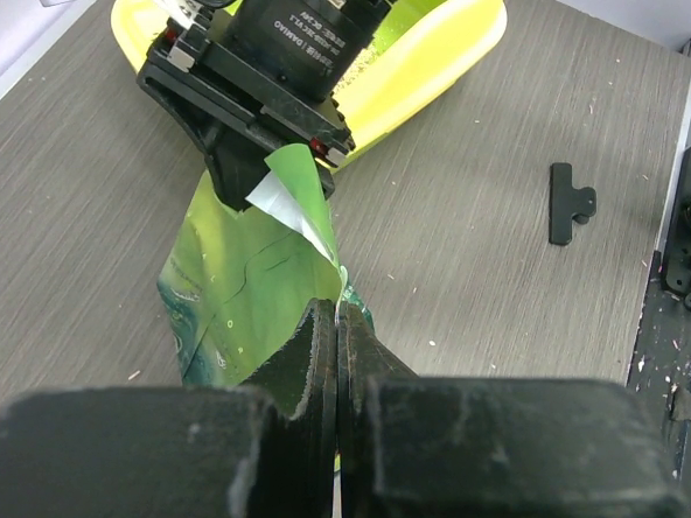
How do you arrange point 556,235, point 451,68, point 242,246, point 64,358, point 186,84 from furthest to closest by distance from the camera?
point 556,235 → point 451,68 → point 64,358 → point 242,246 → point 186,84

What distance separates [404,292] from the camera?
1.479 feet

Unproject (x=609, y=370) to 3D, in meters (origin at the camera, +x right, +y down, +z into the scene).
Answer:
(0.260, 0.109, 0.447)

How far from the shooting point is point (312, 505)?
0.227 feet

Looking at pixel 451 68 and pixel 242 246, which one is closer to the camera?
pixel 242 246

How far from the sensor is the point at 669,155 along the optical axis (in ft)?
1.794

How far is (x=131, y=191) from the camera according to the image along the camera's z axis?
456mm

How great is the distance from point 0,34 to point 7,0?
0.036 meters

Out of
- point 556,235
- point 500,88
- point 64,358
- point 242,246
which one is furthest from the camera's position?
point 500,88

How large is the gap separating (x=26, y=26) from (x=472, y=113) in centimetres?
51.6

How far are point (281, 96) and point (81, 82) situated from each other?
0.413 metres

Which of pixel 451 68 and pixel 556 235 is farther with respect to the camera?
pixel 556 235

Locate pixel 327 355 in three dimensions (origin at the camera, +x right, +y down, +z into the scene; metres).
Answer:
(-0.004, 0.020, 0.097)

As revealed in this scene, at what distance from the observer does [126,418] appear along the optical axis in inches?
1.29

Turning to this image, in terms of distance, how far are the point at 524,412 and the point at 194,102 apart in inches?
7.59

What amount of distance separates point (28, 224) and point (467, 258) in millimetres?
431

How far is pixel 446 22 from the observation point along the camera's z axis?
390 mm

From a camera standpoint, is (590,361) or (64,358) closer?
(64,358)

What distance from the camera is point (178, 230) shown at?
44.8cm

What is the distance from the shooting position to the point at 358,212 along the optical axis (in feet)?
1.555

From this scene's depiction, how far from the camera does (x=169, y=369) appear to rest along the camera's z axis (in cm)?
40.4

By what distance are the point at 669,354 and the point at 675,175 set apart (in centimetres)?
22.0

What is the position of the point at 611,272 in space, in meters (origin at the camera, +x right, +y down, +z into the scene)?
(0.282, 0.014, 0.484)
